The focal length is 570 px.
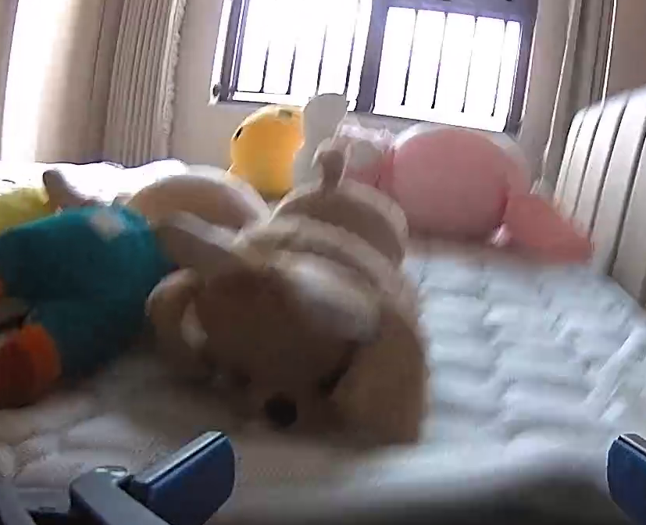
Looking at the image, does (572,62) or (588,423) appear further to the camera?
(572,62)

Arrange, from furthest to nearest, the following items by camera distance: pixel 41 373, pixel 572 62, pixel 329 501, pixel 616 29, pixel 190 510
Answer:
pixel 572 62
pixel 616 29
pixel 41 373
pixel 329 501
pixel 190 510

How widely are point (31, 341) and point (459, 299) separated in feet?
1.42

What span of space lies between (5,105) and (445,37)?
1833 millimetres

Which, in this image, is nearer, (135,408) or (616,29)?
(135,408)

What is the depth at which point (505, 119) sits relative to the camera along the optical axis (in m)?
2.35

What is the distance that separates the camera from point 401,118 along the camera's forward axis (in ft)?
7.96

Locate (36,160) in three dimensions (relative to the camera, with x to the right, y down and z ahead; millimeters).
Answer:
(-1238, -443, 2252)

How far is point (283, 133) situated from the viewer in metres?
1.23

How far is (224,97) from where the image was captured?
2.59m

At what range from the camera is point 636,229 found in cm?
72.1

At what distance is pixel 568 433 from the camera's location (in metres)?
0.31

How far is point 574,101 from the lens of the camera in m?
2.06

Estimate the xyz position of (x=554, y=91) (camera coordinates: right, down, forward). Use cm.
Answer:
(92.5, -72.0, 218.4)

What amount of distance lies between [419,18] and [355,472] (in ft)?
8.06

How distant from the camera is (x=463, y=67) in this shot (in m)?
2.38

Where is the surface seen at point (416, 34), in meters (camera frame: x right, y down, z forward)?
(0.382, -1.002, 2.393)

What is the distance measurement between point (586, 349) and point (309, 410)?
299mm

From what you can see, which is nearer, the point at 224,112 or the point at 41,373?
the point at 41,373

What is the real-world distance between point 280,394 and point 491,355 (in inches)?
8.53

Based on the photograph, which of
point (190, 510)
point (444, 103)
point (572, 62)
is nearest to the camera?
point (190, 510)

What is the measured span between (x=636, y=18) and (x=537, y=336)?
1.34 meters

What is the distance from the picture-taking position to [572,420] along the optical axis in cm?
32.5
